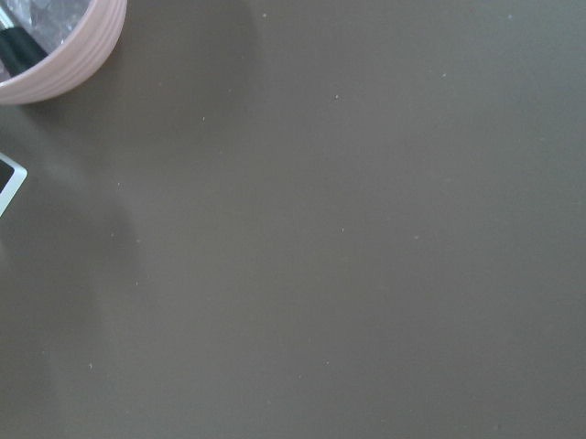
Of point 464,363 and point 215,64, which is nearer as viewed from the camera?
point 464,363

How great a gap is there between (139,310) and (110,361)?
0.159 feet

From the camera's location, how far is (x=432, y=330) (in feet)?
1.10

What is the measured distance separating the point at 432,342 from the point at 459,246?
0.257ft

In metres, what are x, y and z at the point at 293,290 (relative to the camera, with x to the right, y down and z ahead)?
(0.000, 0.055, 0.343)

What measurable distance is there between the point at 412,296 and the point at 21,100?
1.072 feet

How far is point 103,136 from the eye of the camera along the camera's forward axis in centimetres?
36.3

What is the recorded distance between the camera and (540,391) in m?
0.33

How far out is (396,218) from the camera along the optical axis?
13.44 inches

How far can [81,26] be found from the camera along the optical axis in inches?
10.76

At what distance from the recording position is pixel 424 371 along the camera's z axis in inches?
13.10

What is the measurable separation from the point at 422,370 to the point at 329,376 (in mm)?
73

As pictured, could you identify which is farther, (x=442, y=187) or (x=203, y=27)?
(x=203, y=27)

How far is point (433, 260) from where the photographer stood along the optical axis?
337 millimetres

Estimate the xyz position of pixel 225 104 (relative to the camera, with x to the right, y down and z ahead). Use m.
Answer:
(-0.057, -0.098, 0.357)

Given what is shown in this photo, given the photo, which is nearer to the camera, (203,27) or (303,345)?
(303,345)

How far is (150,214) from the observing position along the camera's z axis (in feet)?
1.17
